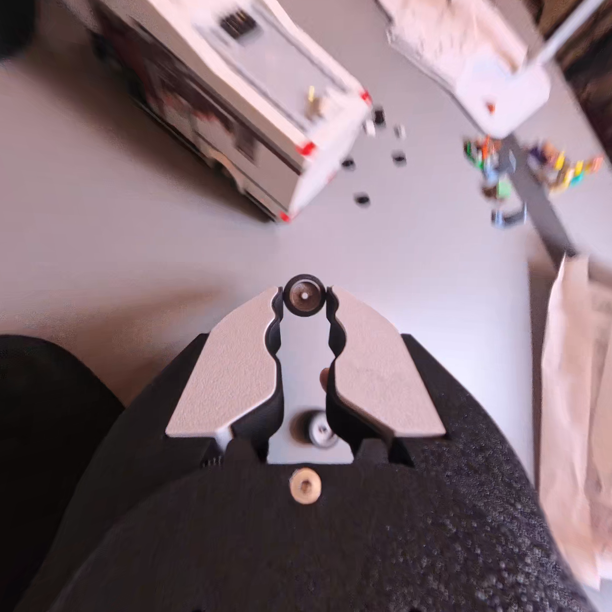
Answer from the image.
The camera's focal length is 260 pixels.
From where this photo was taken, how far away is the spot at pixel (502,14)? A rough figure will do.
=> 35 centimeters
The spot at pixel (305,40) is how far from the camera? A rough figure will do.
=> 14 centimeters
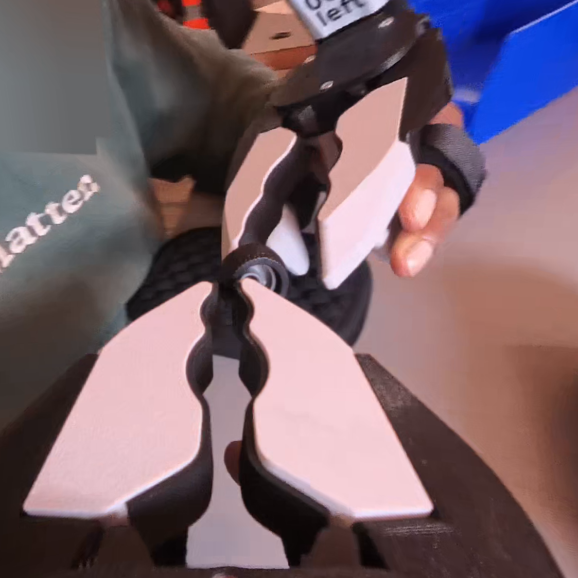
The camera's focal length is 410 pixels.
From where this photo was taken, how far away is the spot at pixel (387,97)? A rough figure will do.
=> 17 centimeters
The spot at pixel (425,514) is how far from the camera? A rough figure will do.
=> 7 centimeters
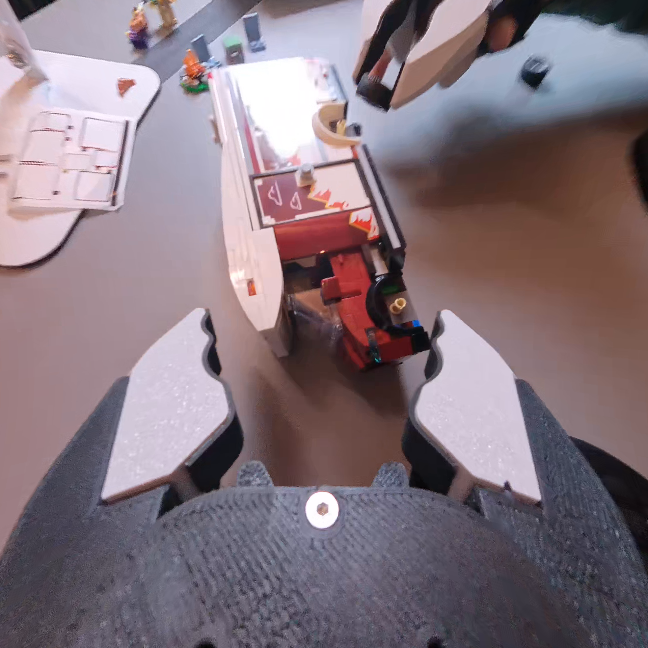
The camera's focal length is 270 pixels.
From where this photo was taken, how far away is the spot at pixel (529,457)? A rough figure will do.
=> 6 centimeters
The spot at pixel (182,419) is how far from the camera? A rough figure will do.
=> 7 centimeters
